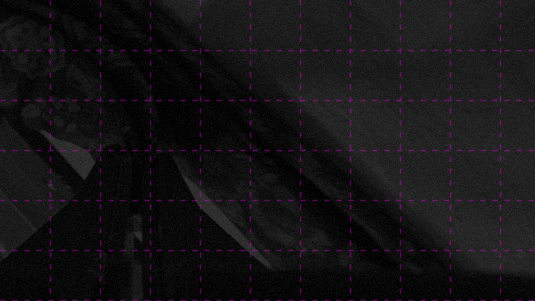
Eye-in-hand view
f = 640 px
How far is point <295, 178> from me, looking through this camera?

The z-distance from the camera to point <295, 178> is 148 mm.

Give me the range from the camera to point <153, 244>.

The camera sees point <153, 244> at a depth of 91 mm.

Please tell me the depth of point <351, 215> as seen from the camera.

Point <351, 215> appears at a camera distance of 145 mm.

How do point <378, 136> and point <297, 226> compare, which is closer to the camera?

In this photo, of point <378, 136> and point <297, 226>, the one closer to the camera is point <378, 136>.

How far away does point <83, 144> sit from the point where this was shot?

The camera depth at point <83, 144> is 152 mm.

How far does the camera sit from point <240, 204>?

In this image, the depth of point <240, 204> is roughly 162 mm.

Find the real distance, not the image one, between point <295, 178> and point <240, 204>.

Measured in 3D, the distance from point <295, 178> to point <240, 204> is 21 mm.

